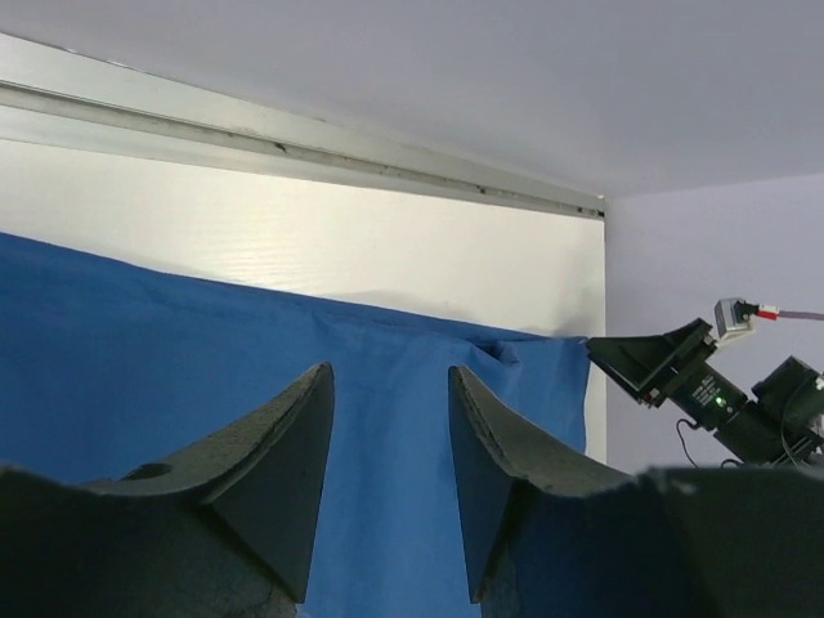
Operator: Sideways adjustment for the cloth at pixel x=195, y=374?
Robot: 0.105 meters to the left
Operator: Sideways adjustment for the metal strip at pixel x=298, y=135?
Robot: 0.073 meters to the left
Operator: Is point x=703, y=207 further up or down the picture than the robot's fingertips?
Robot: Up
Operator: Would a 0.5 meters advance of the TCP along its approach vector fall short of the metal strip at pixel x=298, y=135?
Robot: No
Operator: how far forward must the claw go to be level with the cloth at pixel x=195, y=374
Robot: 0.056 meters
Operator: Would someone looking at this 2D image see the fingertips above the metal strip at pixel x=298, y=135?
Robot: No
